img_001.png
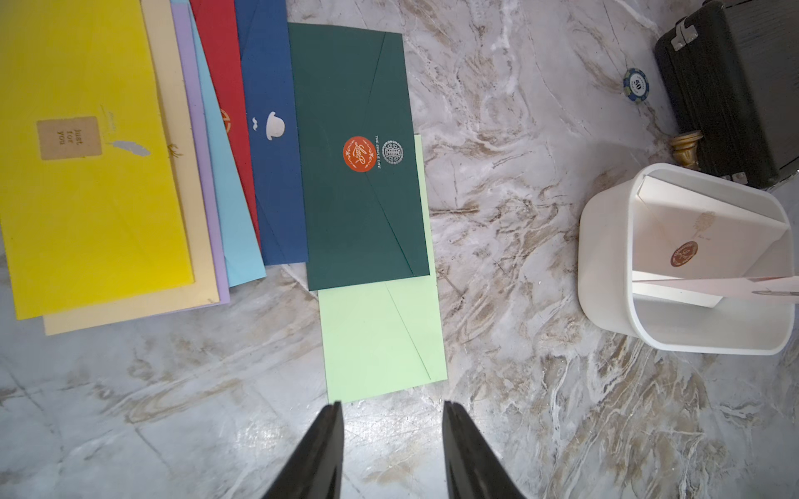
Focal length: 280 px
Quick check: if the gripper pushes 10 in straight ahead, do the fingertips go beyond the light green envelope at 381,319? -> Yep
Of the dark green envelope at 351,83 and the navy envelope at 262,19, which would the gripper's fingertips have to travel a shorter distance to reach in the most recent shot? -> The dark green envelope
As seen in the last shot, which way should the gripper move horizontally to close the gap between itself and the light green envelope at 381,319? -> Left
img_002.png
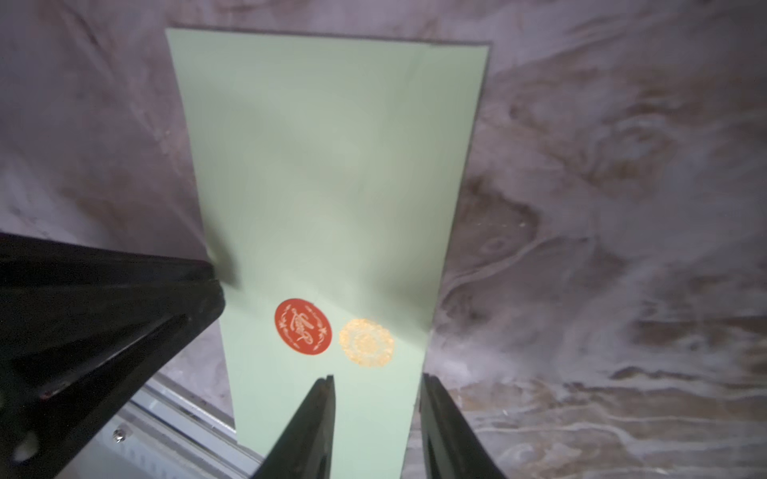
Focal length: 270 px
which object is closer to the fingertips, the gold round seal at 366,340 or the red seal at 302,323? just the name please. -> The gold round seal
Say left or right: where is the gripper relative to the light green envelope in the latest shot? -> Right
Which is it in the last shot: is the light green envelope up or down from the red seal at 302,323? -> Up
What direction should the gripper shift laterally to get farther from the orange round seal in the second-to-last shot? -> Right
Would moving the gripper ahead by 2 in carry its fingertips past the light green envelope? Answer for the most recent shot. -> Yep
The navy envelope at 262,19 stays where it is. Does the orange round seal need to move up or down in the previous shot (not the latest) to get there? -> Up
